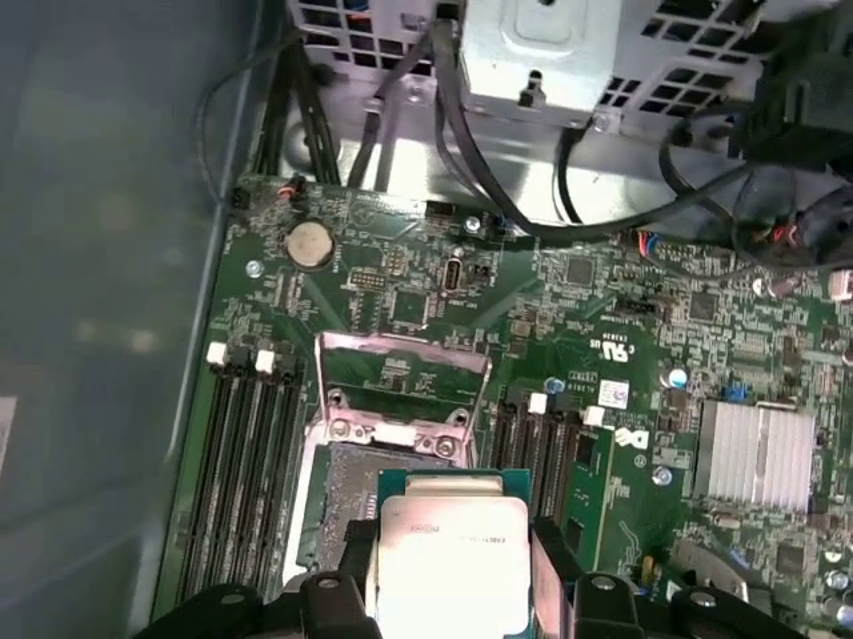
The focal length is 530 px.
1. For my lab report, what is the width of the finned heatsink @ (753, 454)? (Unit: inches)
Probably around 1.8 in.
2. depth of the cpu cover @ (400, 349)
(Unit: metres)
0.237 m or so.
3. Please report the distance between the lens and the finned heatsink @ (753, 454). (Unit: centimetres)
The camera is 22.5 cm from the finned heatsink @ (753, 454).
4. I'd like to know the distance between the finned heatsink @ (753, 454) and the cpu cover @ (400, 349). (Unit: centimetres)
Just about 15.9 cm.
